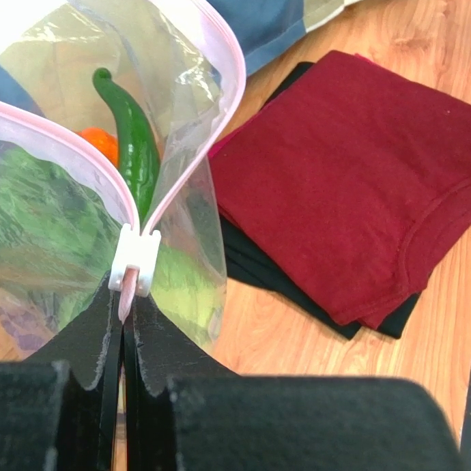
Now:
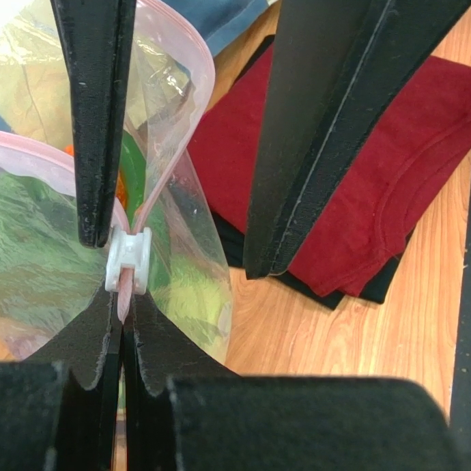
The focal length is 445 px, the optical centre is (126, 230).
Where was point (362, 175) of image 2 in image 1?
[389, 210]
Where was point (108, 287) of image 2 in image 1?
moved
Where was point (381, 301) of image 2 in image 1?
[397, 336]
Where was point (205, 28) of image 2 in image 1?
[244, 45]
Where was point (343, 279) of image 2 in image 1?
[364, 310]
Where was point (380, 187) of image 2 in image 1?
[406, 223]
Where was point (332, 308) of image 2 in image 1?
[348, 337]
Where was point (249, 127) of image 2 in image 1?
[281, 148]
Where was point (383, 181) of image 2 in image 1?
[409, 218]
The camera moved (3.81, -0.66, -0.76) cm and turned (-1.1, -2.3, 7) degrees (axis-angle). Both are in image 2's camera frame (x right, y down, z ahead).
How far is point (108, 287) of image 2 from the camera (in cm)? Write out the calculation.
Match in image 1: it moved, so can't triangulate
Depth by eye ≈ 12.6 cm
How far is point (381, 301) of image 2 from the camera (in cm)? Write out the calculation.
Match in image 1: (397, 336)
Lens distortion: small
Without the rotation = (397, 336) rotated by (1.1, 2.3, -7) degrees = (432, 294)
Disparity in x = 432 − 381 = 51 px
Pixels from centre = 432 − 126 = 306 px
Depth = (focal length × move right − pixels from centre × move ahead) ÷ disparity = (445 × 3.81 − 306 × (-0.76)) ÷ 51 = (1695.45 − (-232.56)) ÷ 51 = 1928.01 ÷ 51 = 37.8 cm
